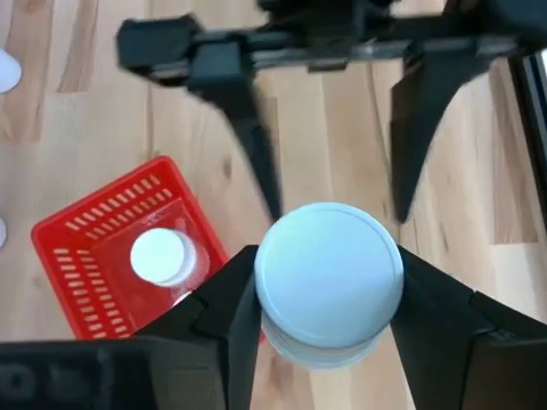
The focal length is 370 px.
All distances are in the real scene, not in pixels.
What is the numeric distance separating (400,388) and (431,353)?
250mm

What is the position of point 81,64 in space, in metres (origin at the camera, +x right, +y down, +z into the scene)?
(-0.185, -0.136, 0.368)

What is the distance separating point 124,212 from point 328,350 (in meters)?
0.265

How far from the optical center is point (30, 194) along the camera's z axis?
339mm

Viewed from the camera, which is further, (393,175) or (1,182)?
(1,182)

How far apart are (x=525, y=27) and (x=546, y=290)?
0.831 ft

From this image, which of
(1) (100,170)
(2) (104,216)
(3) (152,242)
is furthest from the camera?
(1) (100,170)

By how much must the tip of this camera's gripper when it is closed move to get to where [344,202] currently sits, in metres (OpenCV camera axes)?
(0.046, -0.021, 0.216)

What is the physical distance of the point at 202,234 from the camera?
30.7 cm

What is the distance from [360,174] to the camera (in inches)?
12.96

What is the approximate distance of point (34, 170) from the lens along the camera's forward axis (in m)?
0.344

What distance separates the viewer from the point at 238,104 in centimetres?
16.0

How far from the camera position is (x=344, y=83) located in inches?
13.80

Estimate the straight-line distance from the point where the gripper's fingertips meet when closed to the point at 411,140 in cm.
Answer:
8.6

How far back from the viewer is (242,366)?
0.078m

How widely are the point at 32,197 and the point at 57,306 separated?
100 millimetres

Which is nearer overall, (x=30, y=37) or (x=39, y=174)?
(x=39, y=174)

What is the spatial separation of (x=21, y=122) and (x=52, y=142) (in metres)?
0.039

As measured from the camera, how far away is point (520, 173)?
322mm

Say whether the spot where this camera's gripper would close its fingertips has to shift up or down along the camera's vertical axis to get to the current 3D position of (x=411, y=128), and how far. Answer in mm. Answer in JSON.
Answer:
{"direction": "up", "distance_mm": 53}

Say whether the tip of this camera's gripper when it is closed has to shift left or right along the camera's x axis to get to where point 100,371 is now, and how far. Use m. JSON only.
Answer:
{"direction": "left", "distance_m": 0.033}

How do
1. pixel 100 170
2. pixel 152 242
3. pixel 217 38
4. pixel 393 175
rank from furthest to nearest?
pixel 100 170 > pixel 152 242 > pixel 393 175 > pixel 217 38

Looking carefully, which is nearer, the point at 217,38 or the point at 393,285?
the point at 393,285

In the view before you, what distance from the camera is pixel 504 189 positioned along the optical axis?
0.319 metres

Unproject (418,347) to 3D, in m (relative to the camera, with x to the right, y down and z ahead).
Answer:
(0.033, 0.032, 0.081)

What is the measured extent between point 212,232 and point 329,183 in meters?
0.118

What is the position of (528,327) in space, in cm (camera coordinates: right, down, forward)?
(4.3, 2.1, 6.0)
